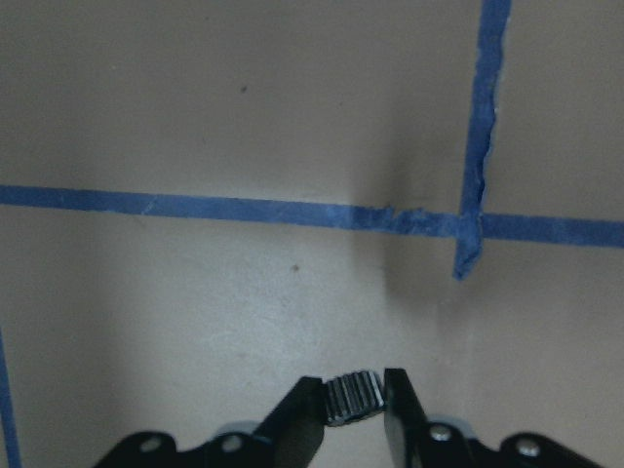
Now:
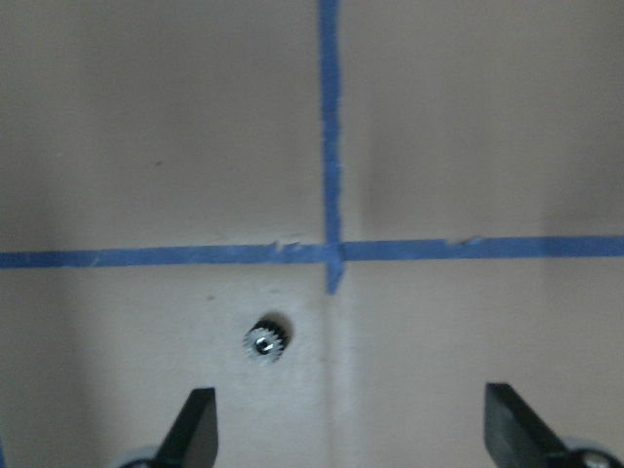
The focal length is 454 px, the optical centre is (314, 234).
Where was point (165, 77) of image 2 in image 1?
out of view
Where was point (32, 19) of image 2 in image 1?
out of view
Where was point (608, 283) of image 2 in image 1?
out of view
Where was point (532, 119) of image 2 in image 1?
out of view
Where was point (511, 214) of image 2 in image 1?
out of view
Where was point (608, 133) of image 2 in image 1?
out of view
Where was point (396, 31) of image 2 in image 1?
out of view
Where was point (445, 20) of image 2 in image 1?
out of view
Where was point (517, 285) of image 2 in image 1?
out of view
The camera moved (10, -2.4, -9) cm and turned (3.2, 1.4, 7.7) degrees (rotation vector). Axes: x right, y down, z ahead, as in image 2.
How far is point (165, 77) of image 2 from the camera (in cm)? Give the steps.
Match in image 1: out of view, so can't triangulate
Estimated depth ≈ 25.2 cm
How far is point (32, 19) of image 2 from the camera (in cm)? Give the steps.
Match in image 1: out of view, so can't triangulate
Estimated depth ≈ 26.0 cm
